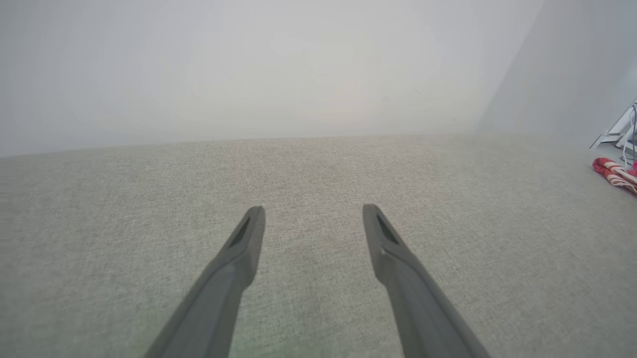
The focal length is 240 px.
Between pixel <374, 295> and pixel <126, 222>, the nearer to the camera turns out to be pixel <374, 295>.
As the crow flies, pixel <122, 283> to pixel <126, 222> is 4.9 centimeters.
Of pixel <359, 48> and pixel <122, 283>, the one farther from the camera is pixel <359, 48>.
Pixel <313, 292> is at a depth of 14.0 centimeters.
From the lens, pixel <497, 277> is about 15.5 centimeters away.
Looking through the camera, pixel <558, 204> is about 22.0 centimeters away.
A straight line from pixel <558, 204> to pixel <497, 277> would be 13.7 centimeters long.
